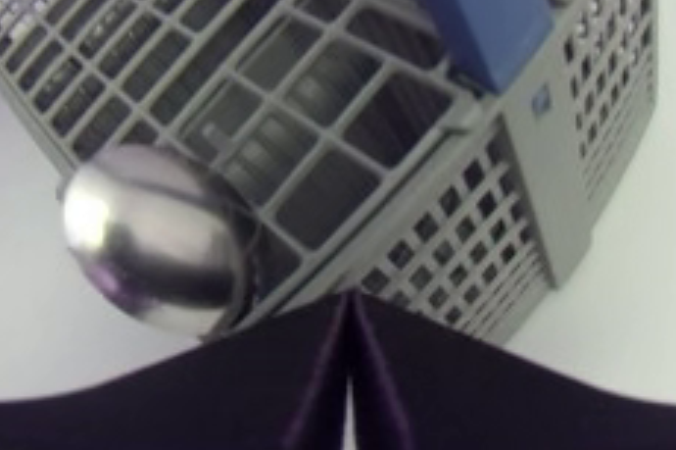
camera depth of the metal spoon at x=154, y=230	3.8 inches
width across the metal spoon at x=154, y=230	1.3 inches
